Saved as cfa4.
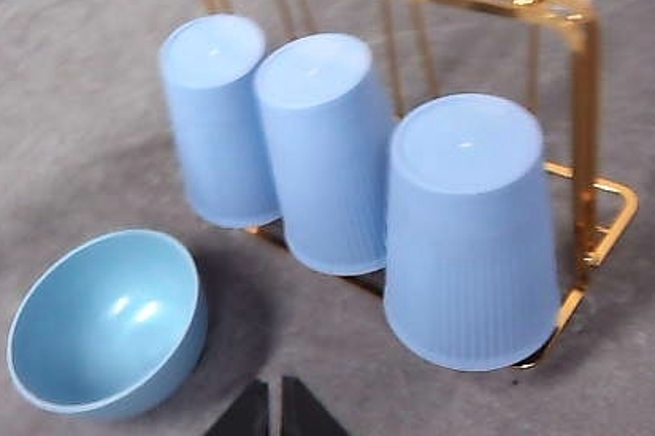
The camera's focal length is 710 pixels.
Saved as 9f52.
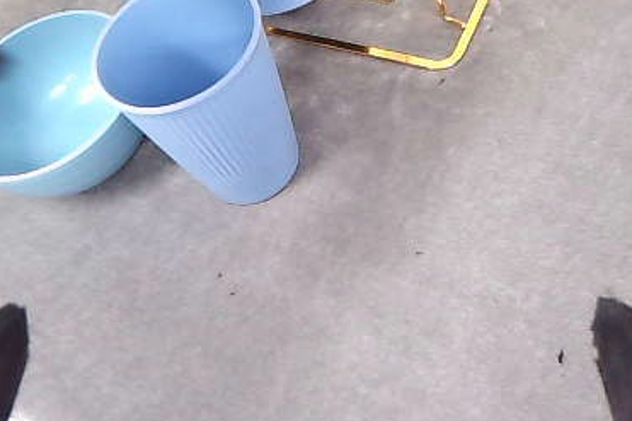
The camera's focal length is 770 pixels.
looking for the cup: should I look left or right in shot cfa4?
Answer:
Right.
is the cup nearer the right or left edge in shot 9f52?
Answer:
Left.
